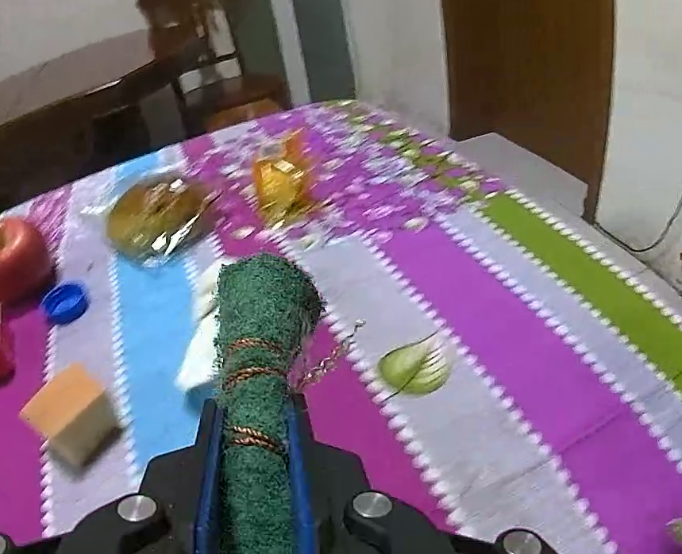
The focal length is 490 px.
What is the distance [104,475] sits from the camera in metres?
0.23

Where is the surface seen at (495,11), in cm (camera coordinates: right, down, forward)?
(75.9, -121.1, 193.8)

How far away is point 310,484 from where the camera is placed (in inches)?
2.93

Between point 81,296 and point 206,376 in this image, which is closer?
point 206,376

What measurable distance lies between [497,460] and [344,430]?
0.08m

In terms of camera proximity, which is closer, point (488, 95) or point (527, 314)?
point (527, 314)

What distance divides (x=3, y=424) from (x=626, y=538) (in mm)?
378

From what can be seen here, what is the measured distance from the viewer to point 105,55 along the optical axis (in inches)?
56.82

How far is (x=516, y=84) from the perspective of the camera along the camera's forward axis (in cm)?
205.2

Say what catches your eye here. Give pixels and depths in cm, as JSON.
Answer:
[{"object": "striped floral tablecloth", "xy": [505, 345], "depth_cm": 28.2}]

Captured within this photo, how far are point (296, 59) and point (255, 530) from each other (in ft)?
8.91

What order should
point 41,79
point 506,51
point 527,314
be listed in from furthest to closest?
1. point 506,51
2. point 41,79
3. point 527,314

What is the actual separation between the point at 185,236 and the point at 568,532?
36.0cm

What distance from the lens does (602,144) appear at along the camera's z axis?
1.48 metres

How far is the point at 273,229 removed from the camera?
415mm

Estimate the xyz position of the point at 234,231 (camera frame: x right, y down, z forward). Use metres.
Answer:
(-0.092, -0.040, 0.419)

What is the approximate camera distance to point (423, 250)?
365mm

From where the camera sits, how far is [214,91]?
6.945 ft
